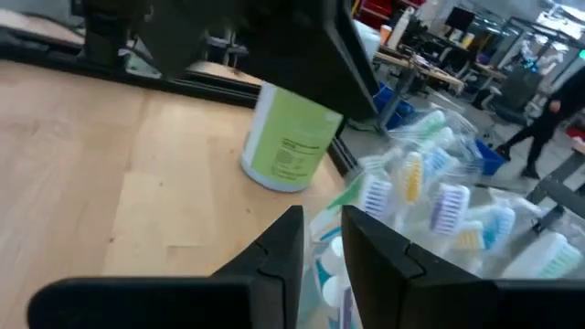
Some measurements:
The TCP must translate sideways to align with the toothbrush at pixel (551, 257), by 10.8 cm right.
Only counting the approach direction, the toothbrush at pixel (551, 257) is forward of the fingertip plane by 1.5 cm.
According to the wrist camera, the toothbrush at pixel (551, 257) sits relative to the claw's center line at 3.1 cm down.
